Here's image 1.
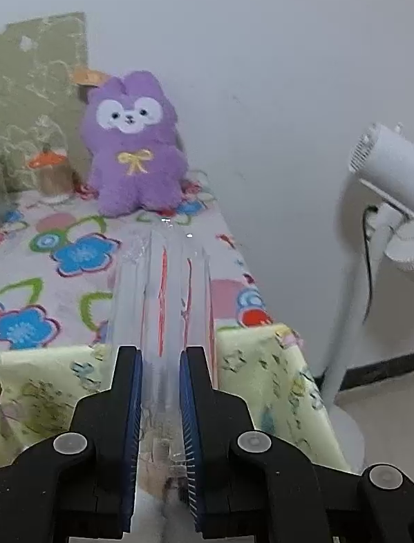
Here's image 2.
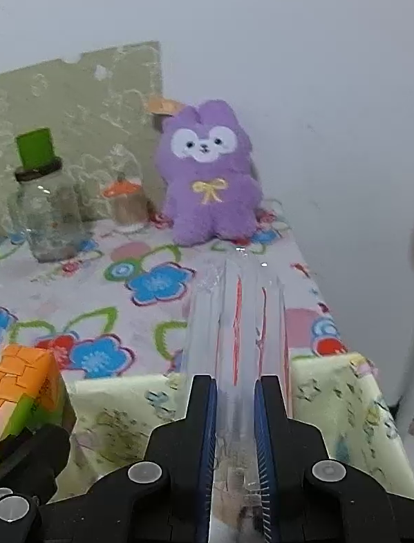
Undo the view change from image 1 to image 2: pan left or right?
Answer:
right
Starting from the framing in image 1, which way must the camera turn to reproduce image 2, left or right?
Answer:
left
